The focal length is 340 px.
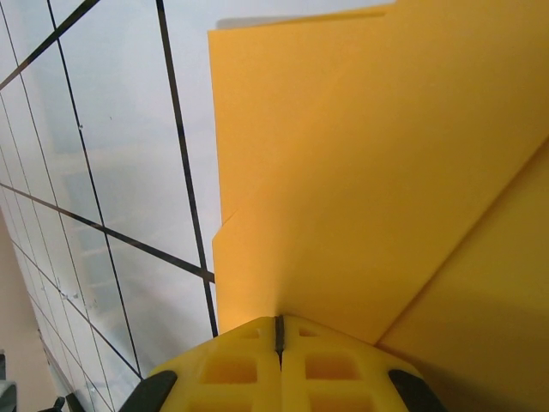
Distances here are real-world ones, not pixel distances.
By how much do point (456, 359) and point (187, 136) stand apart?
8.9cm

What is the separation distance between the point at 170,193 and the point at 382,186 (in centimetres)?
8.3

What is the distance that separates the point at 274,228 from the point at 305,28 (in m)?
0.045

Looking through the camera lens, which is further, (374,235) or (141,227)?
(141,227)

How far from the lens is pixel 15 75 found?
0.242 m

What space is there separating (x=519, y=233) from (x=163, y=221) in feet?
0.377

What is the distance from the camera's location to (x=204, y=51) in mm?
88

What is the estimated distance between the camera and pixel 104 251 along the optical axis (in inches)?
7.85

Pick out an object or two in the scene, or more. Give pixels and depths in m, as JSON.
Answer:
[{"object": "paper", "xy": [360, 190], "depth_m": 0.066}]

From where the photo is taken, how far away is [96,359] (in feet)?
1.008

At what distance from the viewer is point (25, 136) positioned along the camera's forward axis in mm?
276

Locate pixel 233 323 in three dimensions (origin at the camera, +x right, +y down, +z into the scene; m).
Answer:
(-0.013, 0.037, 0.111)

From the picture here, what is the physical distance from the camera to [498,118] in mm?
48

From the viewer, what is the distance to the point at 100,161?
0.165 meters

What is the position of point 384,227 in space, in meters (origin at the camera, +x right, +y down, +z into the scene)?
(0.021, 0.003, 0.065)

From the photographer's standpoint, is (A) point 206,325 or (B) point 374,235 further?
(A) point 206,325

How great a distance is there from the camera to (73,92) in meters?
0.166
